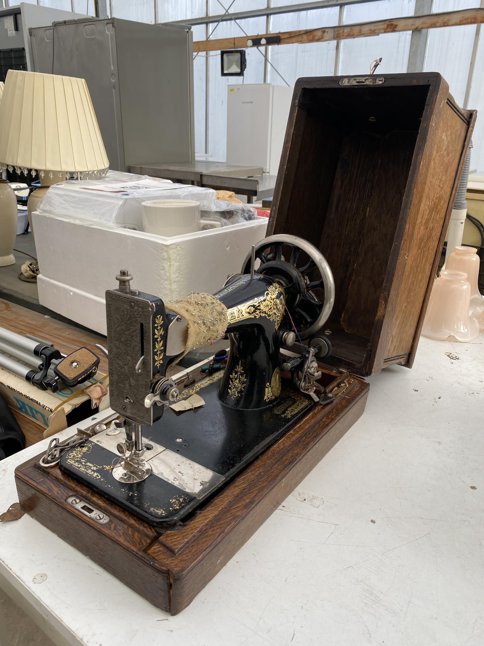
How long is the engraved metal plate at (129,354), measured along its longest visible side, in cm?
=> 13.1
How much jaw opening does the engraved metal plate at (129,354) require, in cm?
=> 4.4
